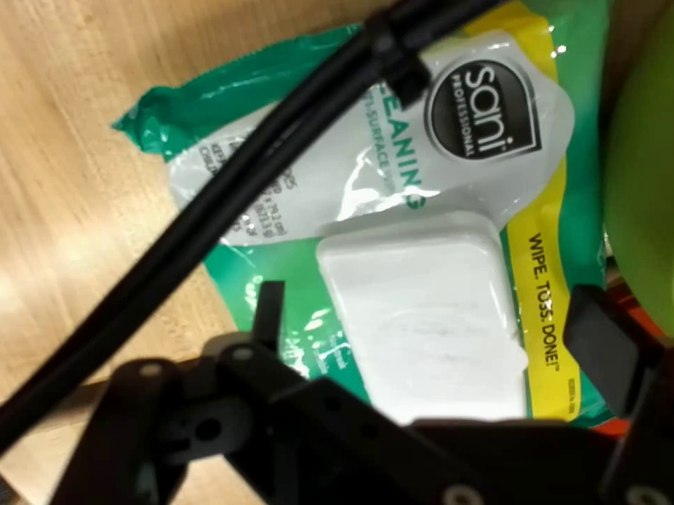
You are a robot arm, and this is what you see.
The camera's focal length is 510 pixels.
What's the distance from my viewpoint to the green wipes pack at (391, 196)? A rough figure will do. about 17 cm
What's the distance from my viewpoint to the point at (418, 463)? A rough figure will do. about 8 cm
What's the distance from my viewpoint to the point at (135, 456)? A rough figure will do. about 9 cm
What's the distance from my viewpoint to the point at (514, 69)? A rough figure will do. about 16 cm
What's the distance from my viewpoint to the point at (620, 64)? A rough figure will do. about 20 cm
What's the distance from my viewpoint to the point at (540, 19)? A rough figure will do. about 16 cm
